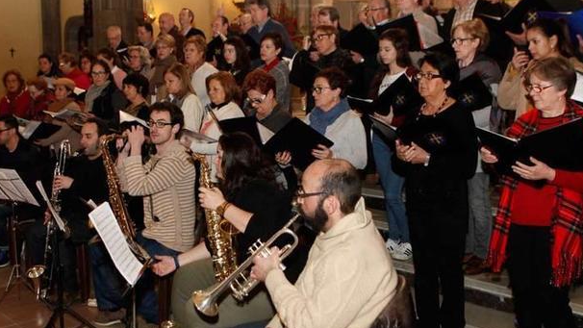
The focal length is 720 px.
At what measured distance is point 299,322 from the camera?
9.07ft

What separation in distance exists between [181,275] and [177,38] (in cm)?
558

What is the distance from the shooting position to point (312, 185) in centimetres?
295

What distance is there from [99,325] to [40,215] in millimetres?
1355

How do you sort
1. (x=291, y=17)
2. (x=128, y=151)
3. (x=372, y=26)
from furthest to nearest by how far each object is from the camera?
1. (x=291, y=17)
2. (x=372, y=26)
3. (x=128, y=151)

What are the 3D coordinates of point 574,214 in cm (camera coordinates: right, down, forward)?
(140, 25, 360)

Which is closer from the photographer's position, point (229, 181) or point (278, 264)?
point (278, 264)

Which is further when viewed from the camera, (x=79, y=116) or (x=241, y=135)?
(x=79, y=116)

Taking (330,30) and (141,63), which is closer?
(330,30)

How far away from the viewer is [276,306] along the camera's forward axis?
287 centimetres

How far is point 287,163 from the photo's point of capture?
195 inches

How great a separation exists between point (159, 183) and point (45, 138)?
277 centimetres

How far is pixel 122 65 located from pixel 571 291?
19.7 feet

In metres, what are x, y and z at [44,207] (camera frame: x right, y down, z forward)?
(-2.07, 0.36, 6.01)

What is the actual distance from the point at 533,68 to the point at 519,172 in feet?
1.76

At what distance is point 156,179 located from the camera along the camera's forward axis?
4766 millimetres

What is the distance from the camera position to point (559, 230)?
143 inches

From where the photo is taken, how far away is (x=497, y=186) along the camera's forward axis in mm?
6400

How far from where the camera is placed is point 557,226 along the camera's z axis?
3.64 meters

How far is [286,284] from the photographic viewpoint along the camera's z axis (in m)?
2.92

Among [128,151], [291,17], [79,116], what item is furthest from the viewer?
[291,17]

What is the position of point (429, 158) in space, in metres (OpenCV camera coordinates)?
(0.82, -0.03, 4.32)

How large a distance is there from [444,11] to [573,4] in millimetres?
9832
